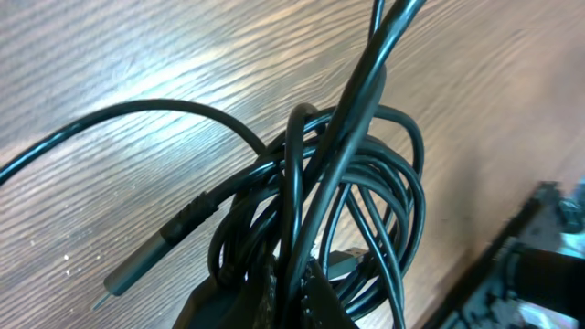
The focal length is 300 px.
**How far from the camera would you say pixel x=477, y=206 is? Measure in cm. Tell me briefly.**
Pixel x=477, y=206 sits 37.9cm from the camera.

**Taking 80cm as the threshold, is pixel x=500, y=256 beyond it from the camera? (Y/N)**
N.

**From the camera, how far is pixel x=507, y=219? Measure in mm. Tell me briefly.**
The estimated depth of pixel x=507, y=219 from the camera is 401mm.

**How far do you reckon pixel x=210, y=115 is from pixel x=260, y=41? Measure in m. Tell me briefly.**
The distance from pixel x=210, y=115 to pixel x=260, y=41 is 0.083m.

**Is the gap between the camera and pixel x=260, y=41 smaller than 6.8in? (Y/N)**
N.

